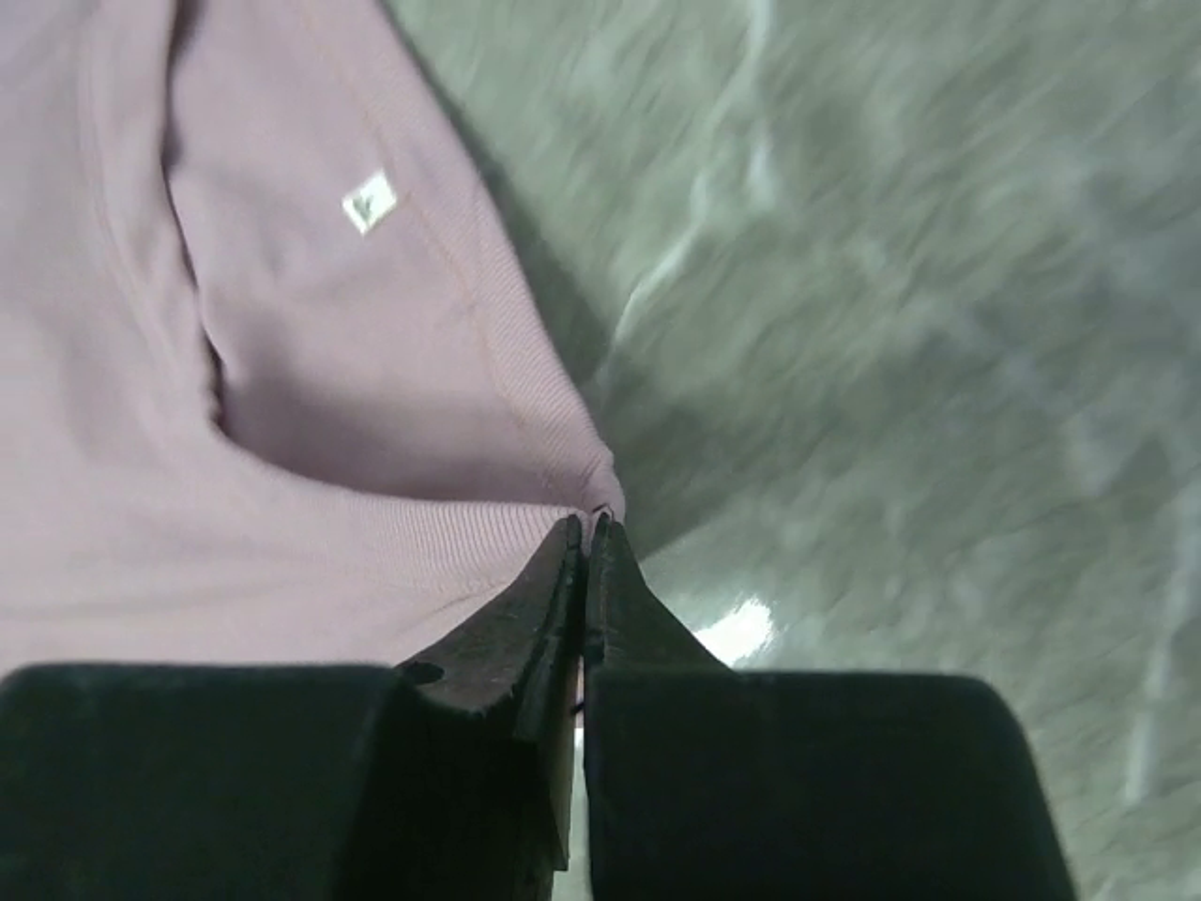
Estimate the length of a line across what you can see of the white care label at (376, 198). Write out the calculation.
Real span ≈ 1.5 cm
Edges: (351, 218), (391, 187)
Apparent span = √((391 − 351)² + (218 − 187)²) = 51 px
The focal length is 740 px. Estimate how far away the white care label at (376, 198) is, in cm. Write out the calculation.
Distance = focal length × real span / apparent span = 740 × 1.5 / 51 = 21.8 cm
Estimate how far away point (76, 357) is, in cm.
24.7
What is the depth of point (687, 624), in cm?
21.0
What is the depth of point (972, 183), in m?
0.173
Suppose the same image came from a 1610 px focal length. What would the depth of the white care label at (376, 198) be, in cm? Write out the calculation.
Distance = focal length × real span / apparent span = 1610 × 1.5 / 51 = 47.4 cm
